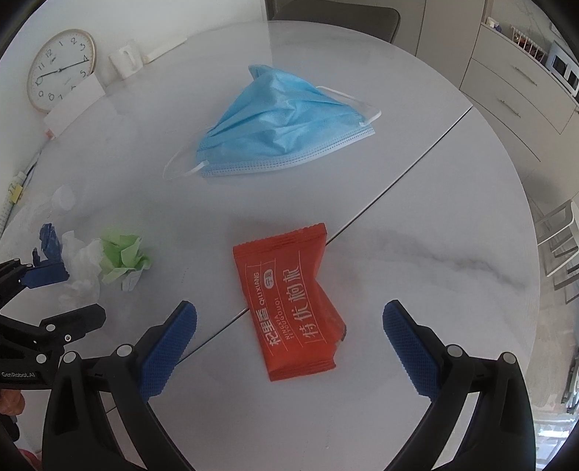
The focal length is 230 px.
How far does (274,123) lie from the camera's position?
146 millimetres

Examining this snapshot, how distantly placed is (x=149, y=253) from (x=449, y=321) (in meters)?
0.221

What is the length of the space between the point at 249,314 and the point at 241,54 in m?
0.430

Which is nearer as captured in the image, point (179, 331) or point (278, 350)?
point (179, 331)

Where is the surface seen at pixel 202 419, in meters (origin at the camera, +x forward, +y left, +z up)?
(0.100, 0.054, -0.115)

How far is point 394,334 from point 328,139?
0.485 feet

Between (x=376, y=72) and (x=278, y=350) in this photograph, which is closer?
(x=278, y=350)

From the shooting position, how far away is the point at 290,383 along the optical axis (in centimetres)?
11.0

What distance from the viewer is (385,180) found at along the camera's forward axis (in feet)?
0.544

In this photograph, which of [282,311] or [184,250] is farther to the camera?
[184,250]

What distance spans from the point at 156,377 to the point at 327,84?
1.029ft

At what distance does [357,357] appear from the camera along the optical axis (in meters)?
0.114

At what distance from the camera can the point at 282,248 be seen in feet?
0.410

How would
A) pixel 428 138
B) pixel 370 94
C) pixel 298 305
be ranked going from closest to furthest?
1. pixel 298 305
2. pixel 428 138
3. pixel 370 94

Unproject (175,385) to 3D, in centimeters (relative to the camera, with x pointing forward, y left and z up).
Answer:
(11.0, 7.4, -9.7)

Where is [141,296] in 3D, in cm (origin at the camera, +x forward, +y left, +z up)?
(13.7, 10.9, -4.4)

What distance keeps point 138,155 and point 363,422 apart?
0.316 m

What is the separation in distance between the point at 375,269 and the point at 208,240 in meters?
0.114

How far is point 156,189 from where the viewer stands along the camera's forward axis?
0.586 ft

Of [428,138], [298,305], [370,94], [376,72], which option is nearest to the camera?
[298,305]

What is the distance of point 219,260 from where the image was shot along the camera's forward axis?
0.478ft

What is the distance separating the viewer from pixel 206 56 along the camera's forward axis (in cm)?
33.5

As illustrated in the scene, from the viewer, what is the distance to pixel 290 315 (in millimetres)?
107
